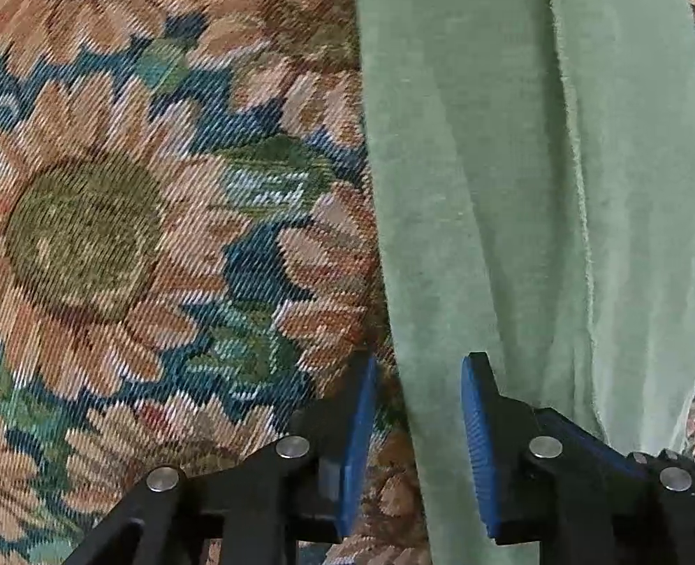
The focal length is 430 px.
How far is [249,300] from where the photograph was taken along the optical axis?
99mm

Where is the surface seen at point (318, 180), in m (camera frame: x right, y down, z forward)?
(-0.007, -0.024, 0.102)

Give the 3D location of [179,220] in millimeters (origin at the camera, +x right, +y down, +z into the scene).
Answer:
(-39, -13, 93)

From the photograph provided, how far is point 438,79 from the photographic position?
0.108 meters

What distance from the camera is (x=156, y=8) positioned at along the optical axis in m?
0.084

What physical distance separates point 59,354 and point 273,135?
75 millimetres

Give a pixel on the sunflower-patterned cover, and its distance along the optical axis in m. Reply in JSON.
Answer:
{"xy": [88, 223], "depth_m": 0.086}

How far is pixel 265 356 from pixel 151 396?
3.0 centimetres

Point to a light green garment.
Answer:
[493,124]

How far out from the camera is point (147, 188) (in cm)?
9.1

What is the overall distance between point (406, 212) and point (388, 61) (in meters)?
0.042

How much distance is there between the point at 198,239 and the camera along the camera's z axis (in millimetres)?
94

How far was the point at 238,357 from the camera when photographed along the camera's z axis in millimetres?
99

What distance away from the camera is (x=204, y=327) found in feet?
0.315

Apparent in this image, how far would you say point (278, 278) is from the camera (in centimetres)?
10.0
